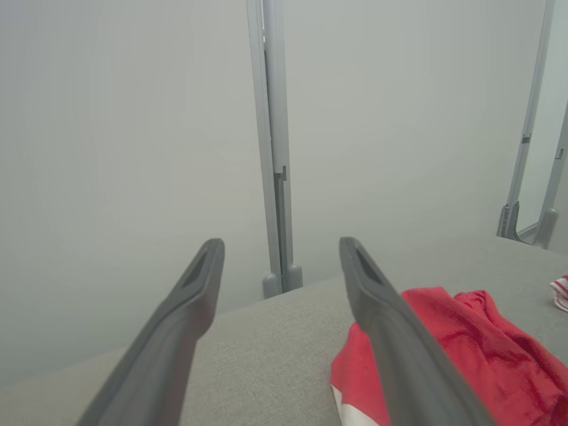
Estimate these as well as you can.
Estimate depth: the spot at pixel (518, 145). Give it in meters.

Roughly 1.051 meters from the viewpoint.

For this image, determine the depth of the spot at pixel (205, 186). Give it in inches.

Estimated at 23.5 inches.

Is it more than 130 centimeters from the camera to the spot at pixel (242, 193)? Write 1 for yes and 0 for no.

0

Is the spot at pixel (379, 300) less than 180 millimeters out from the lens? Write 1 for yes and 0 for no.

1

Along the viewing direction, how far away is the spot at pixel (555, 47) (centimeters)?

I'd estimate 92.8 centimeters.

